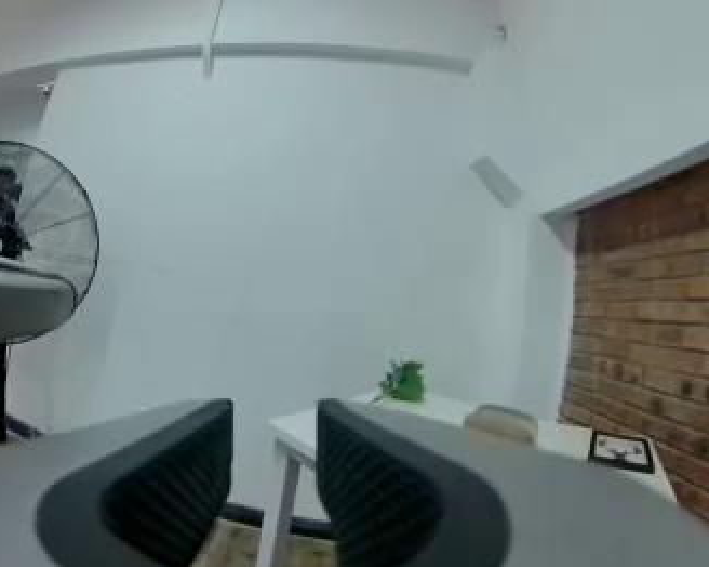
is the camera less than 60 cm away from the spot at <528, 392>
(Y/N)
N

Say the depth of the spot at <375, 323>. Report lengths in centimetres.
129.4 cm

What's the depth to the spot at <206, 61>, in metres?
1.216 m

